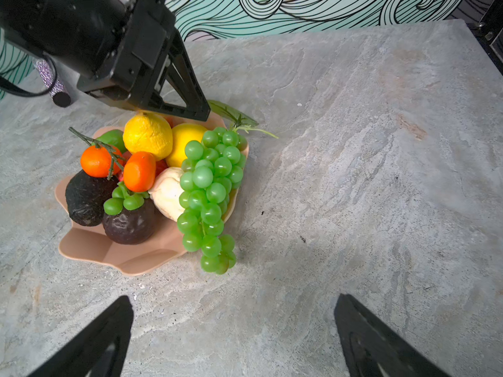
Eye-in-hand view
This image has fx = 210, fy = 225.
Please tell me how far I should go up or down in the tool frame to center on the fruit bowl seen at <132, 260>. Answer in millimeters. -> The TCP, moving up or down in gripper coordinates to center on the fruit bowl seen at <132, 260>, needs to go 83 millimeters down.
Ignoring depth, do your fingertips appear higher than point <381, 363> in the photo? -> Yep.
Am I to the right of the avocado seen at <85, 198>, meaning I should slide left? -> yep
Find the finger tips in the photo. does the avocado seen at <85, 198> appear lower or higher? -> In the photo, the avocado seen at <85, 198> appears higher than the finger tips.
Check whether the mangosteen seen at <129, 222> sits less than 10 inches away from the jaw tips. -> yep
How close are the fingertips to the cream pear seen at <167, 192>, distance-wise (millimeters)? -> The gap is 170 millimeters.
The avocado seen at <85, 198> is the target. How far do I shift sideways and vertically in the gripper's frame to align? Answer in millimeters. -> The alignment correction needed for the avocado seen at <85, 198> in the end effector's frame is 166 millimeters left and 33 millimeters down.
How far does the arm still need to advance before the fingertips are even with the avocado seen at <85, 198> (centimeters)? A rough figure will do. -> Around 15 centimeters forward.
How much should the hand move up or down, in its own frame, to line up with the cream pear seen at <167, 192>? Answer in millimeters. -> The up/down offset of the cream pear seen at <167, 192> from the tool axis, in the gripper's frame, is 28 millimeters down.
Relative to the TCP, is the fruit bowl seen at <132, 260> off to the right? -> nope
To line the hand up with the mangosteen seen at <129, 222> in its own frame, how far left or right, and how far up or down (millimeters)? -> Move the gripper 112 millimeters left and 51 millimeters down.
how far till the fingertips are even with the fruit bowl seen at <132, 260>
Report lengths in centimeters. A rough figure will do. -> Roughly 11 centimeters.
